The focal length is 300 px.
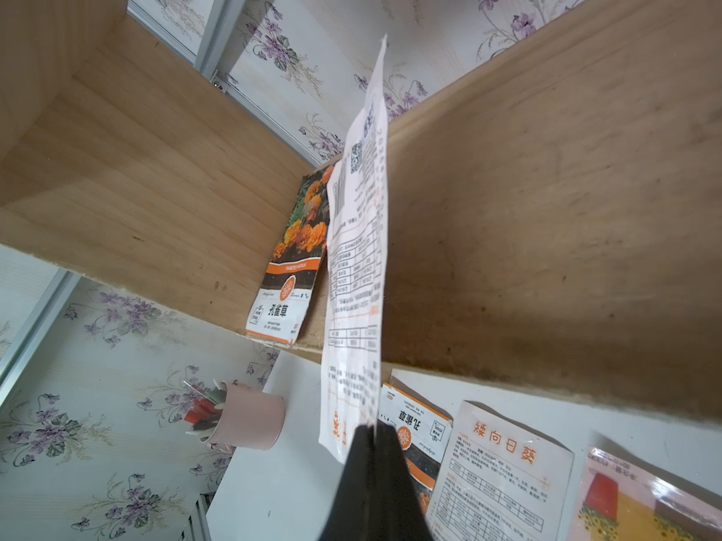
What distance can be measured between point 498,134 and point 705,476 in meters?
0.255

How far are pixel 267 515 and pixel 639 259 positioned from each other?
59.1 cm

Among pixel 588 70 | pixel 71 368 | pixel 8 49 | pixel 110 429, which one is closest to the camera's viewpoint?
pixel 588 70

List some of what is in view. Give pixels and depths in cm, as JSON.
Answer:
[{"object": "seed bag", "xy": [358, 262], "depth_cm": 13.0}]

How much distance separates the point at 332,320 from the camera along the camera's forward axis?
0.515 feet

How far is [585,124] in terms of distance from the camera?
0.128 m

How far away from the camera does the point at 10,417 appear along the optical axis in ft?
1.667

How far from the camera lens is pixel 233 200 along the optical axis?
0.307 m

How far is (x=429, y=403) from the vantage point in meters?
0.369

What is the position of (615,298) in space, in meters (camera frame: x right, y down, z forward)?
(0.082, 0.008, 0.095)

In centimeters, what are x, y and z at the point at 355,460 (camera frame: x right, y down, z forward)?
(-0.1, 4.6, 7.9)

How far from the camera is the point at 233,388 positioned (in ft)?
1.766

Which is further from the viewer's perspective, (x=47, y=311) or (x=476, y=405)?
(x=47, y=311)

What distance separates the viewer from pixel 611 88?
0.126 metres

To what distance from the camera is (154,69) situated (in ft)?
0.883

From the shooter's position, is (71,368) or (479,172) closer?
(479,172)

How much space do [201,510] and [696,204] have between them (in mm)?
857

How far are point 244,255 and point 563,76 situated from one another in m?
0.281
